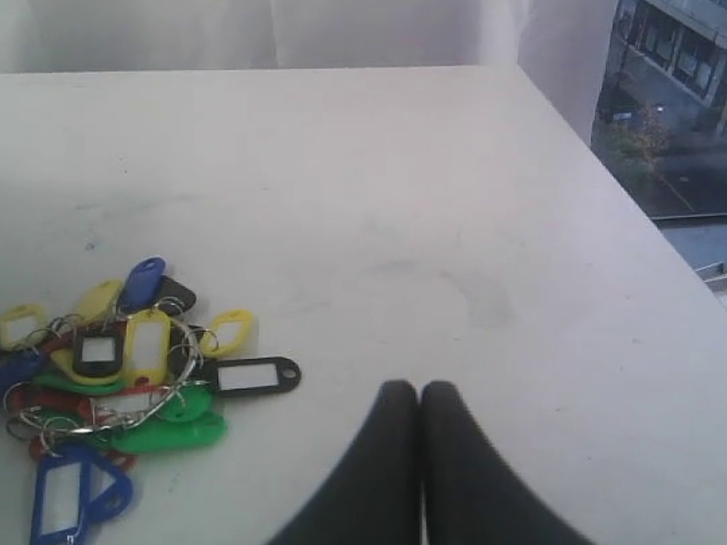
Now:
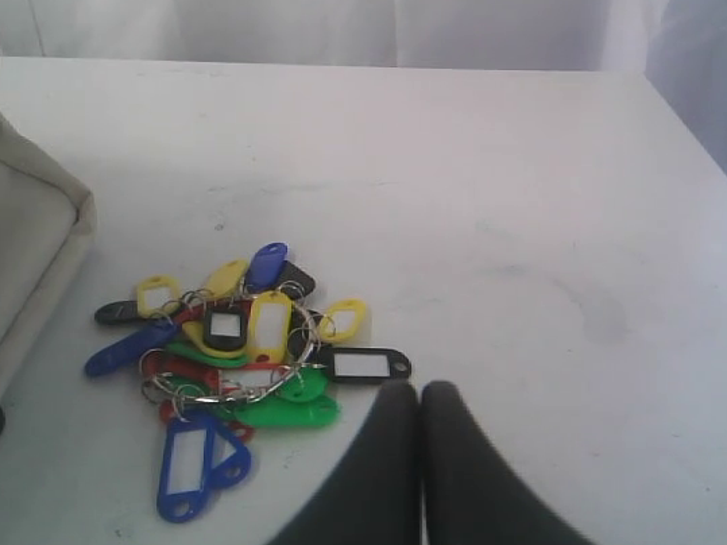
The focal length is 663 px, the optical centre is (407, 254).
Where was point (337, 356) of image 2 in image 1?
[222, 370]
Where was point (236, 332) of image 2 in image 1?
[111, 356]
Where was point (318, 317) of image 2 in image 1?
[200, 332]
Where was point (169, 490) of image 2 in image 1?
[43, 531]
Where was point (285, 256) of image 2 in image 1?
[163, 272]
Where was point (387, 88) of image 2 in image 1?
[267, 90]
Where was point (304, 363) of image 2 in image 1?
[185, 381]
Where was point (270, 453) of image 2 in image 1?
[153, 479]
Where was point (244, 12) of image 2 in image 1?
[109, 17]
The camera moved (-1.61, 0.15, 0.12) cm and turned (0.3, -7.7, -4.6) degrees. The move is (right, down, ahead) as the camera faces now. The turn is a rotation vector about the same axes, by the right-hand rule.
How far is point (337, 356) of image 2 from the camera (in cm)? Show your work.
In image 1: (222, 370)
Lens distortion: small
With the camera's turn undone = (222, 370) rotated by (-0.3, 7.7, 4.6) degrees = (306, 359)
Parallax in x = 306 - 337 = -31 px
Pixels from centre = 306 - 407 = -101 px
Depth = (focal length * move right - pixels from centre * move ahead) / parallax = (663 * (-1.61) - (-101) * 0.12) / (-31) = (-1067.43 - (-12.12)) / (-31) = -1055.31 / (-31) = 34.0 cm
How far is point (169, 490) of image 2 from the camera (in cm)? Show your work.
In image 1: (43, 531)
Lens distortion: small
With the camera's turn undone = (43, 531) rotated by (-0.3, 7.7, 4.6) degrees = (132, 493)
Parallax in x = 132 - 169 = -37 px
Pixels from centre = 132 - 407 = -275 px
Depth = (focal length * move right - pixels from centre * move ahead) / parallax = (663 * (-1.61) - (-275) * 0.12) / (-37) = (-1067.43 - (-33)) / (-37) = -1034.43 / (-37) = 28.0 cm
